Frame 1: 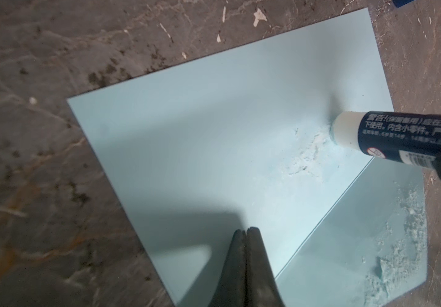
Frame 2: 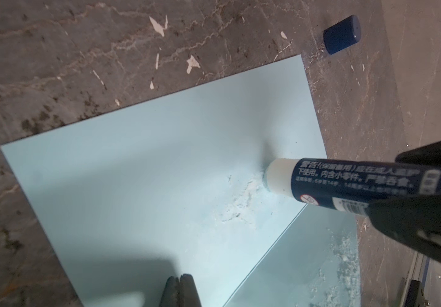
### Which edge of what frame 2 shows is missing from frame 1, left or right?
right

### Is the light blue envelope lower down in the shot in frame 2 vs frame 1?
yes

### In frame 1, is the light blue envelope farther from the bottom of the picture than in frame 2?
yes

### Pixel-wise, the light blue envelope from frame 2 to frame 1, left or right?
right

